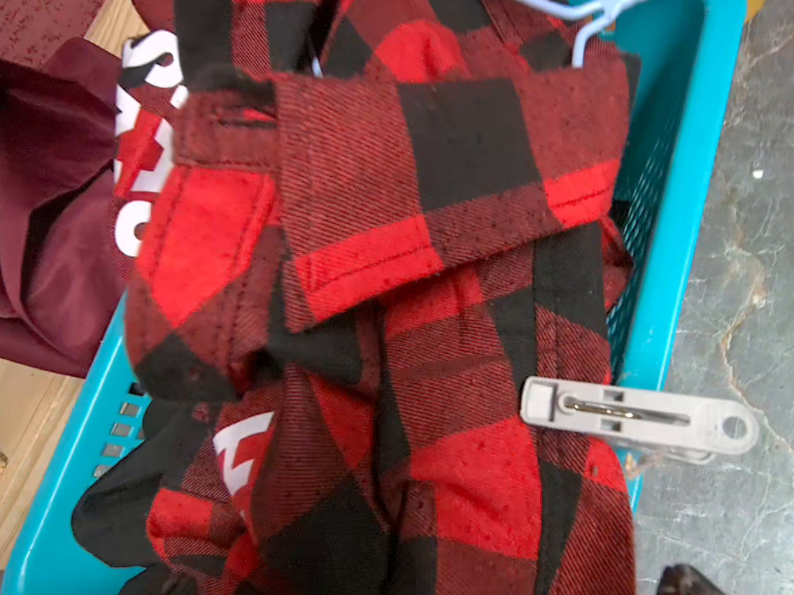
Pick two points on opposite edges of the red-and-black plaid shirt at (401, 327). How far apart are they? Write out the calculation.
True size ≈ 13.1 cm
Edges: (126, 330), (604, 325)
Apparent size = √((604 - 126)² + (330 - 325)²) = 478 px
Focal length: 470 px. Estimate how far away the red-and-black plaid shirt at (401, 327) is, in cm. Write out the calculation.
Distance from the camera = focal length · true size / apparent size = 470 · 13.1 / 478 = 12.9 cm
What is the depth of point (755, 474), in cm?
21.8
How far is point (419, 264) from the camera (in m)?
0.131
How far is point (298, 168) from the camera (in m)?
0.117
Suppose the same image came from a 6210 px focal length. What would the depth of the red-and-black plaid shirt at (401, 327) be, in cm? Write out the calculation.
Distance from the camera = focal length · true size / apparent size = 6210 · 13.1 / 478 = 170.2 cm
